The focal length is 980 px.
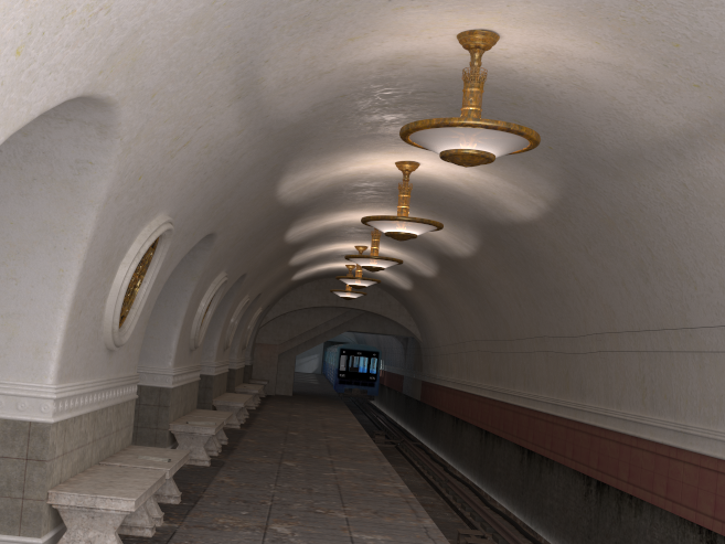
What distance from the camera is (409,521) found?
977 centimetres

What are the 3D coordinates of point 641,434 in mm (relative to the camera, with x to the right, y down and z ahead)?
(3164, 1852, 11319)

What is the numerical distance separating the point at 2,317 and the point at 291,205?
739 centimetres

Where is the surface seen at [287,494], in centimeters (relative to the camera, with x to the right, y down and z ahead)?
(-83, 247, 1070)

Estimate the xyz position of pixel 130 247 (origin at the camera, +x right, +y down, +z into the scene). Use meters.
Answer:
(-1.83, -0.19, 7.64)

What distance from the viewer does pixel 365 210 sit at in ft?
53.2

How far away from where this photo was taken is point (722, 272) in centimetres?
873

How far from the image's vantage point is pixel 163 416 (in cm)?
1238

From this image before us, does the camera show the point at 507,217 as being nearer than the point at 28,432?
No

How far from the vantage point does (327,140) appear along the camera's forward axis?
33.4 ft

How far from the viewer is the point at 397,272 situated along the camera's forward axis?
25.0 m

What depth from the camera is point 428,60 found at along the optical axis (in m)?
7.90

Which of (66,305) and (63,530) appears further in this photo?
(63,530)

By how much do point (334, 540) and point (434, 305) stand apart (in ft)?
56.1

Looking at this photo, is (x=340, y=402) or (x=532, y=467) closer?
(x=532, y=467)

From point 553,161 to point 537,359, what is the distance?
266 inches

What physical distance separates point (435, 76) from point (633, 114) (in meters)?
1.63

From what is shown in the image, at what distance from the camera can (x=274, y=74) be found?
278 inches

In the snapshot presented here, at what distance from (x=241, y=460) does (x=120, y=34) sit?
9573 millimetres

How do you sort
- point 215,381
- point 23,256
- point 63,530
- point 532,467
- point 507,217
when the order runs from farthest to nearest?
point 215,381, point 532,467, point 507,217, point 63,530, point 23,256

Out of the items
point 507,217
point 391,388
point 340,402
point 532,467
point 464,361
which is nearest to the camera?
point 507,217

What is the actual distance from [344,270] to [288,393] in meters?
6.65

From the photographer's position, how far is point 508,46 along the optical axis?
7.50 metres
